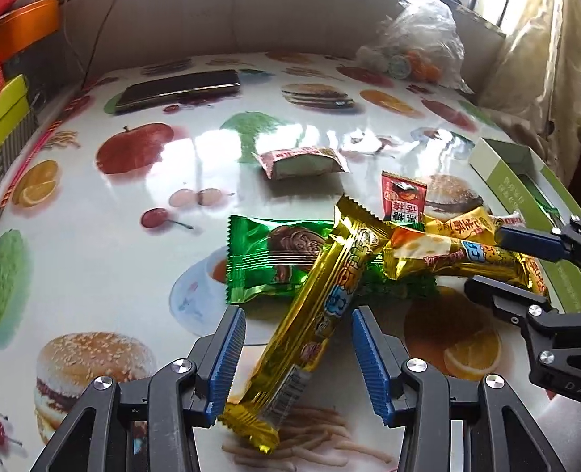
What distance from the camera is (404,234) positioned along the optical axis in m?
0.146

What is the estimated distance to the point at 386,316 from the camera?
0.146m

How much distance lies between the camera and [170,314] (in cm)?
13.5

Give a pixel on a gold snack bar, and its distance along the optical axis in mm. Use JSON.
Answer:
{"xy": [320, 319], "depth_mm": 112}

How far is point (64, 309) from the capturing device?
0.123m

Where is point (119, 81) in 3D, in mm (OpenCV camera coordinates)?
(-280, -255, 333)

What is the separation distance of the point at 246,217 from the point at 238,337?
8.0 cm

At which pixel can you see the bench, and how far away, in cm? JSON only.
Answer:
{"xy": [88, 265], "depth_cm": 14.4}

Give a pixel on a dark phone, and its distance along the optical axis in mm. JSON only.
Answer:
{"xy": [179, 89], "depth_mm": 289}

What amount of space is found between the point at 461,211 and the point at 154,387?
0.824 ft

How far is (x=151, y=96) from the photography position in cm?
27.7

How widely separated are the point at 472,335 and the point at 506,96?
0.806m

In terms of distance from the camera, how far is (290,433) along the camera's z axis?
0.345ft

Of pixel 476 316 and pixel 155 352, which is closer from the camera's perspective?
pixel 155 352

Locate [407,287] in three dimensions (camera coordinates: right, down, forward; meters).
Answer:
(0.067, 0.029, 0.146)

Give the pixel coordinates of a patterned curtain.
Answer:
[562, 60]

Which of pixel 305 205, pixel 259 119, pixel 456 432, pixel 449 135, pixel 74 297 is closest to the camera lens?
pixel 456 432

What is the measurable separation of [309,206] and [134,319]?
0.135 metres

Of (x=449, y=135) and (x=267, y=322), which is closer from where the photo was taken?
(x=267, y=322)

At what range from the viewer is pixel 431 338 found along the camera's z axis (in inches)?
5.47

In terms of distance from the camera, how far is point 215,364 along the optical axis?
0.259ft
